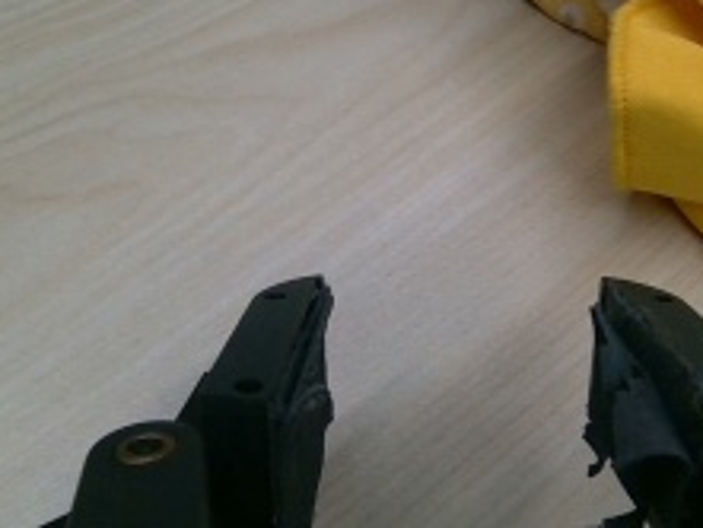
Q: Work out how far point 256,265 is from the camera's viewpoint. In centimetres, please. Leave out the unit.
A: 13.7
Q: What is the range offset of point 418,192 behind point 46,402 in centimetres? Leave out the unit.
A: 2.4
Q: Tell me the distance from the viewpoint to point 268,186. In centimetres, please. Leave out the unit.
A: 14.7
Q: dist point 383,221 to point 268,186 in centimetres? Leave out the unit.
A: 2.5
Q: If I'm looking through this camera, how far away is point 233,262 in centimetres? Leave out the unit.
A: 13.8
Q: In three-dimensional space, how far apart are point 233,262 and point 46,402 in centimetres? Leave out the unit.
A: 4.1
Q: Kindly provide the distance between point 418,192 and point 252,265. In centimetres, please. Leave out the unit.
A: 3.8
